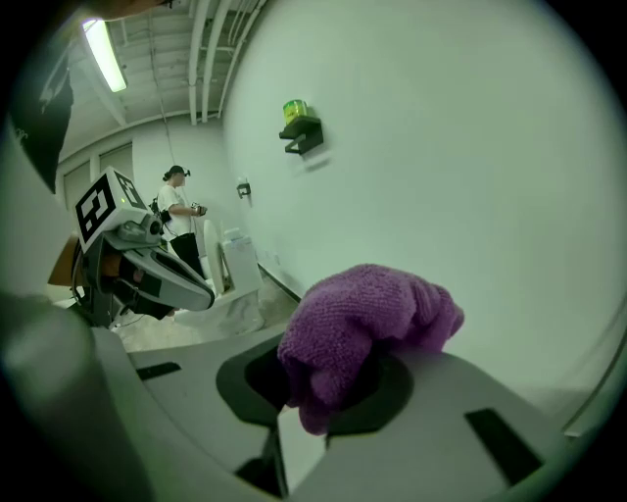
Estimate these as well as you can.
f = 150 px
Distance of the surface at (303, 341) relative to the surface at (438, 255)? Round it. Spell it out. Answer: Forty-one centimetres.
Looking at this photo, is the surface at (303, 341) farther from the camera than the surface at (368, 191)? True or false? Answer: False.
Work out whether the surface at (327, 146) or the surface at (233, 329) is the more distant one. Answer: The surface at (233, 329).
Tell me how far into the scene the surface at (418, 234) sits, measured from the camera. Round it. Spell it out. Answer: Thirty-five centimetres.
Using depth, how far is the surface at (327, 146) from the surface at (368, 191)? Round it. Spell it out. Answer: Twenty-four centimetres.
